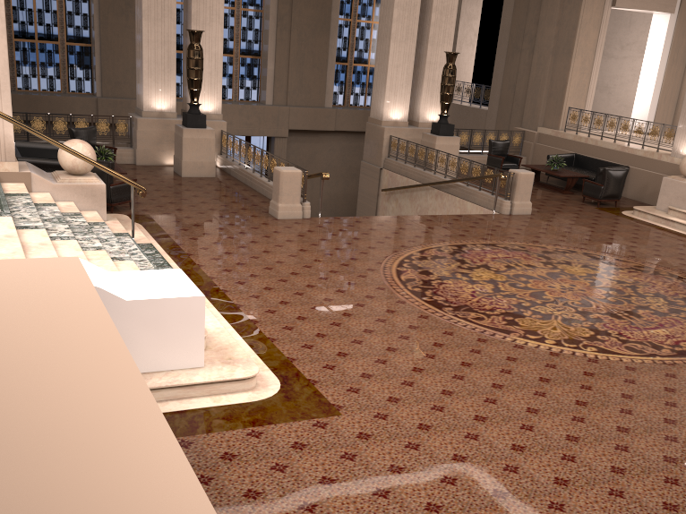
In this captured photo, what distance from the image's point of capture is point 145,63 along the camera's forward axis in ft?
56.0

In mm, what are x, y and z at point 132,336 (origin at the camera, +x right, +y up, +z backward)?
(-1761, -665, -6588)

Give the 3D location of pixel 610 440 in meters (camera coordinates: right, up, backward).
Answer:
(2.26, -1.54, -6.54)

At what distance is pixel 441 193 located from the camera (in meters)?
17.4

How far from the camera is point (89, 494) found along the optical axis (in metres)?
3.47

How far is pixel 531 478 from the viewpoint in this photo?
5810mm

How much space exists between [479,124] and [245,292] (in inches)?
652

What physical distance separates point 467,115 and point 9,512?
23.2m

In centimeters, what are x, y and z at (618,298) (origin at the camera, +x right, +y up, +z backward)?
(372, -57, -1066)

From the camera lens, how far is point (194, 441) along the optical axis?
19.5 feet

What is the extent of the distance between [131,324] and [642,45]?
23.5 metres

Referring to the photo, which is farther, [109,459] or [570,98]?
[570,98]

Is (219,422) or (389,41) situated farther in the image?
(389,41)

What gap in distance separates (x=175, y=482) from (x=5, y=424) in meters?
1.06

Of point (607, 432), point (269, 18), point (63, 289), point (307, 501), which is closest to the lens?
point (307, 501)

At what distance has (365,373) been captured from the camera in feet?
24.5

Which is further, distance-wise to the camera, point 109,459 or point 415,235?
point 415,235

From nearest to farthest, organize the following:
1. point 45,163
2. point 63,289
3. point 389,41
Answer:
point 63,289
point 45,163
point 389,41

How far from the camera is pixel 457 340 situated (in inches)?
337

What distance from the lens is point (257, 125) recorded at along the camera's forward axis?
25138mm

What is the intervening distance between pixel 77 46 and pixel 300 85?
668 cm

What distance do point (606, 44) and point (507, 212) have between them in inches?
569

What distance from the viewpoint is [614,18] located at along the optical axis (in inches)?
1062
